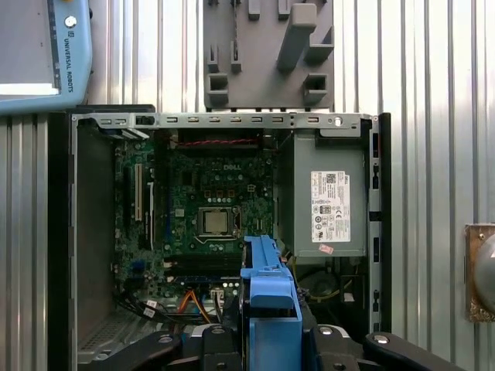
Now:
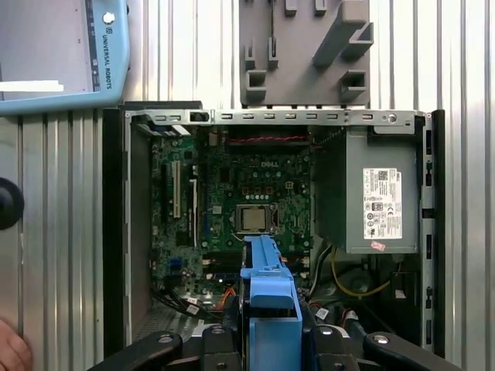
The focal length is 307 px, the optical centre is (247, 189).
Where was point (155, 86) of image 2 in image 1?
[120, 90]
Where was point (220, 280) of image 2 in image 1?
[182, 283]
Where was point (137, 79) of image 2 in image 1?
[102, 83]
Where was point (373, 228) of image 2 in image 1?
[321, 231]
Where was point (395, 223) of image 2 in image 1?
[343, 226]
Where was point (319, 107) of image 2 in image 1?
[282, 110]
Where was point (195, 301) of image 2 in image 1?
[154, 304]
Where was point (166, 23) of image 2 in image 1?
[131, 27]
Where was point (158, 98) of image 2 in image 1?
[123, 101]
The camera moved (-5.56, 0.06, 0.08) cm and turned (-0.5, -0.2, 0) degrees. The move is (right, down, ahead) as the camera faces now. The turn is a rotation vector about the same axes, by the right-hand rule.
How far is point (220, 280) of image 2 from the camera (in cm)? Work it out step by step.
Match in image 1: (182, 283)
Lens distortion: small
Corrected for the turn = (182, 283) rotated by (0.5, 0.2, 0) degrees = (183, 280)
Parallax in x = 183 - 220 = -37 px
Pixels from centre = 183 - 247 = -64 px
Depth = (focal length * move right - pixels from centre * move ahead) / parallax = (307 * (-5.56) - (-64) * 0.08) / (-37) = (-1706.92 - (-5.12)) / (-37) = -1701.8 / (-37) = 46.0 cm
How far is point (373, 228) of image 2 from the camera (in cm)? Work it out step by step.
Match in image 1: (321, 231)
Lens distortion: small
Corrected for the turn = (321, 231) rotated by (0.5, 0.2, 0) degrees = (322, 228)
Parallax in x = 322 - 373 = -51 px
Pixels from centre = 322 - 247 = 75 px
Depth = (focal length * move right - pixels from centre * move ahead) / parallax = (307 * (-5.56) - 75 * 0.08) / (-51) = (-1706.92 - 6) / (-51) = -1712.92 / (-51) = 33.6 cm
